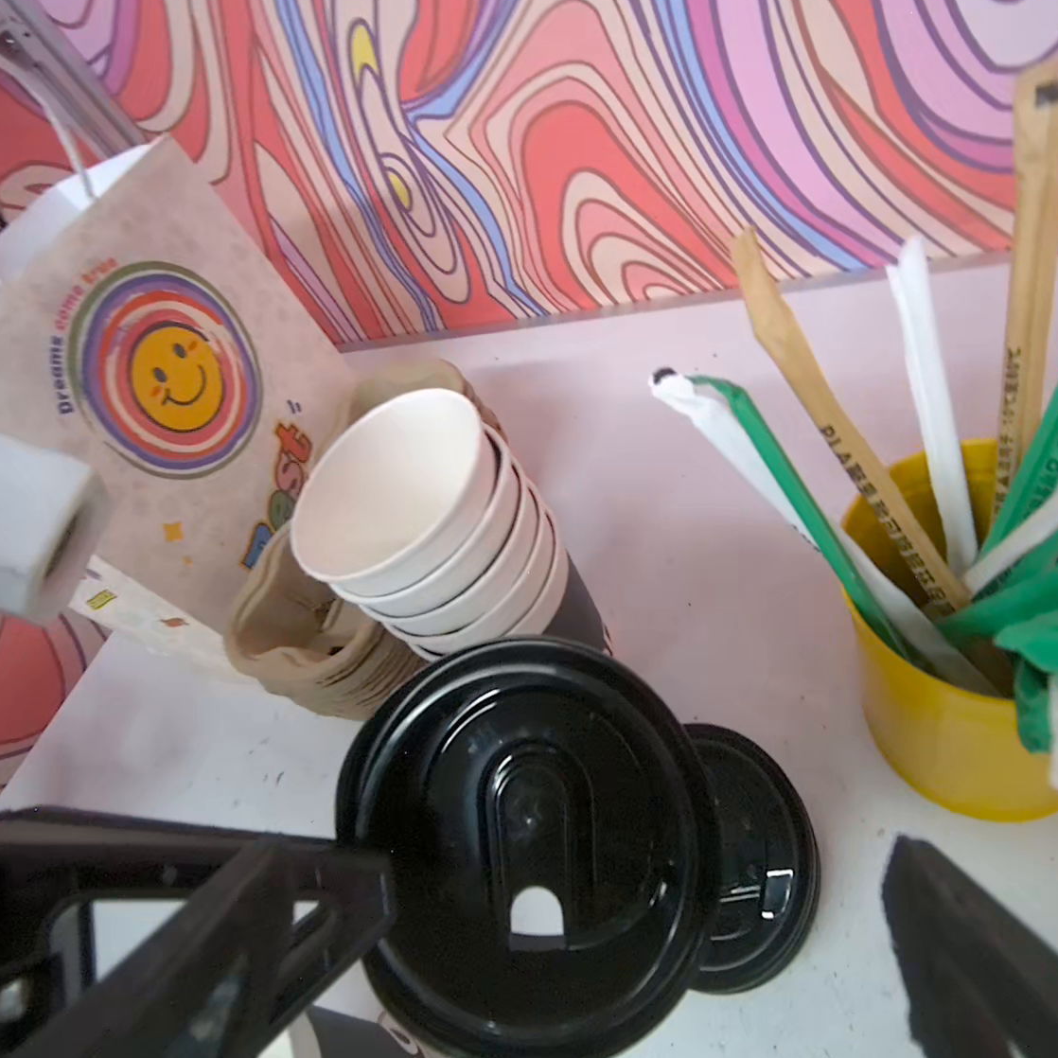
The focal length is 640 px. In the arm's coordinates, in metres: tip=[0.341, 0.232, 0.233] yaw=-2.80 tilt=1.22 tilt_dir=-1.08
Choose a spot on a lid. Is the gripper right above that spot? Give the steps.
Lid: pixel (765, 829)
Where the gripper would land: (797, 1032)
Offset right in the picture ≈ 0.005 m (measured parallel to the ground, though from here the point appears left of the landing spot)
Offset up in the picture ≈ 0.059 m
Picture right, in the arm's axes = (cos(yaw), sin(yaw)) = (cos(-2.80), sin(-2.80)) = (-0.942, -0.335)
Picture up, in the arm's axes = (-sin(yaw), cos(yaw)) = (0.335, -0.942)
Move = offset right * picture right + offset up * picture up = 0.005 * (-0.942, -0.335) + 0.059 * (0.335, -0.942) = (0.015, -0.057) m
Target = tip + move = (0.341, 0.232) + (0.015, -0.057) = (0.356, 0.175) m
Length of the move = sqrt(0.015^2 + (-0.057)^2) = 0.059 m
Lined up (within 0.02 m)? 0.059 >= 0.02, so no
